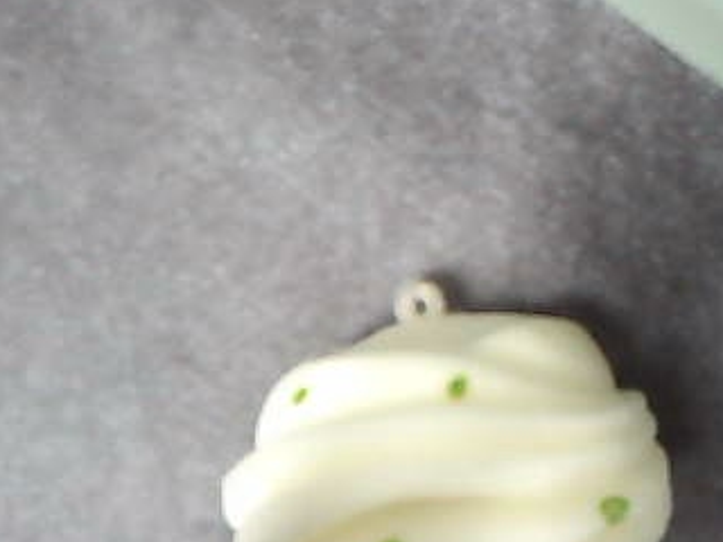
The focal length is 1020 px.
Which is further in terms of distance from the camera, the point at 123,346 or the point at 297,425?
the point at 123,346

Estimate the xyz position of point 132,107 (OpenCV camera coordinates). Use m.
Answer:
(-0.029, -0.021, 0.135)

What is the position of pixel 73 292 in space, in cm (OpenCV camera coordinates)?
(-3.7, 0.3, 13.7)

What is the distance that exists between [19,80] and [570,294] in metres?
0.076

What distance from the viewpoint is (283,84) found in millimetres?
131

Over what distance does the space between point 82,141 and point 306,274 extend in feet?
0.110

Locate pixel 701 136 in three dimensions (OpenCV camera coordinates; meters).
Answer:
(0.041, -0.016, 0.123)

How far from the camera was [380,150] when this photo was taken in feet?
0.425

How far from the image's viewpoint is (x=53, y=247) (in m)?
0.137

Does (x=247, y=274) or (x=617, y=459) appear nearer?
(x=617, y=459)

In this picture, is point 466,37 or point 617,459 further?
point 466,37

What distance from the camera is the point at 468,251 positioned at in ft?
0.420

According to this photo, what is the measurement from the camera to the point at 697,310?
12.3cm

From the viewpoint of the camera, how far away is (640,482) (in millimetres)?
101

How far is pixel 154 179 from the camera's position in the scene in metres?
0.135

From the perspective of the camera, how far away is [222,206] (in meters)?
0.133

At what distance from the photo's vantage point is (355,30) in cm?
13.0

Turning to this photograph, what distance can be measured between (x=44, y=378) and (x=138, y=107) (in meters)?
0.038

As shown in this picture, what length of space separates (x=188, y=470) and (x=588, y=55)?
0.074m

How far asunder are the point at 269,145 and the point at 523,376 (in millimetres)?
47

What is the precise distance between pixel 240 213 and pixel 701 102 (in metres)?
0.059
